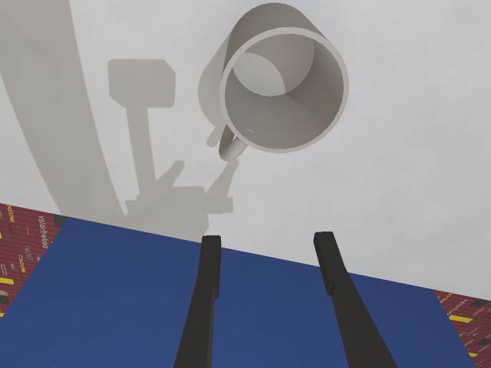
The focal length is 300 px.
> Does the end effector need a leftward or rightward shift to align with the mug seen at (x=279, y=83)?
right
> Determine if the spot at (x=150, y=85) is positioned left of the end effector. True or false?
true
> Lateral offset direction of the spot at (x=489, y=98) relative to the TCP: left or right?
right
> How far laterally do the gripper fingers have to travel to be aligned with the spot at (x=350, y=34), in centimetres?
right 7.7 cm
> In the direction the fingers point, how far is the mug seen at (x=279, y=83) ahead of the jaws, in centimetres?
16.4 cm
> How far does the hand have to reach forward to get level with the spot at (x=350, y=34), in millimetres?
167 mm
